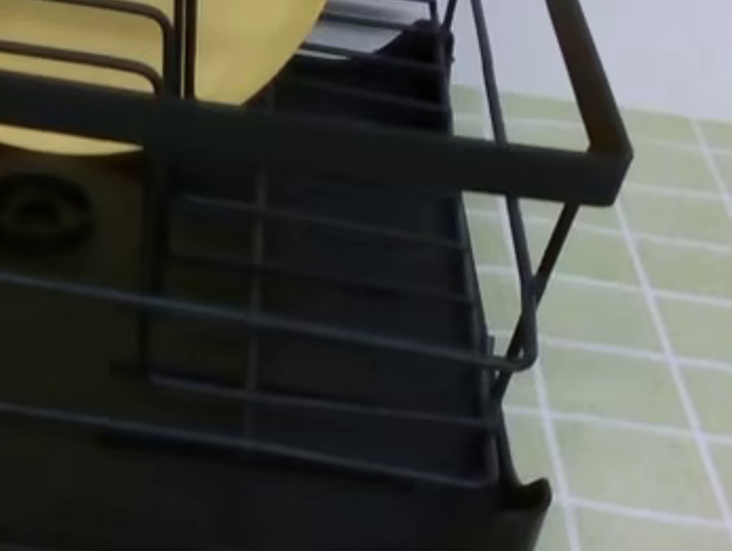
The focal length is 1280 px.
is the spot at pixel (243,70) further away than 60 centimetres from cam no
is the spot at pixel (93,541) further away than 65 centimetres from cam no
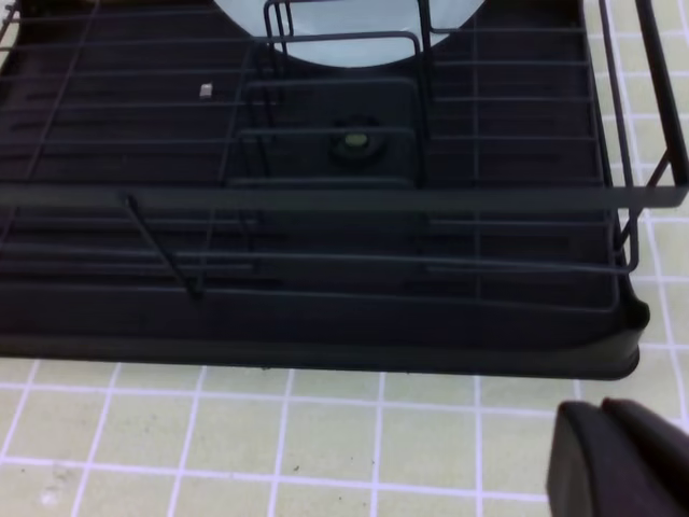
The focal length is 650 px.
is the spot at pixel (223,279) further away than 80 centimetres from cam no
is the spot at pixel (565,361) further away than 10 centimetres from cam yes
